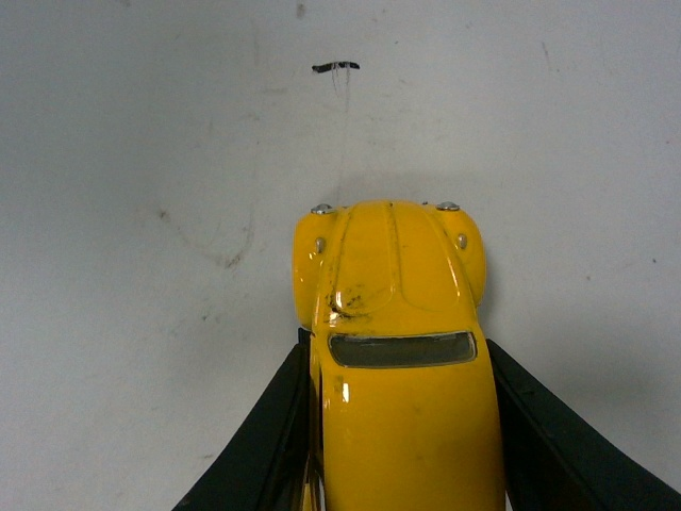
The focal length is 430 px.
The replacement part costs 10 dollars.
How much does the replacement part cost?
10 dollars
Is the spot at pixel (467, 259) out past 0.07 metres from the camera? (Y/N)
Y
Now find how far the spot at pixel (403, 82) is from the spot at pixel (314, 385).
0.10 metres
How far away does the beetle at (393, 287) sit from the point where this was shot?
0.09 metres
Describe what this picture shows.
A yellow toy car sits between two black gripper fingers above a pale, scuffed surface.
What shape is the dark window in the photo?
It is a long, narrow rectangle with rounded corners.
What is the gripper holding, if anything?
It is holding a yellow toy car between its black fingers.
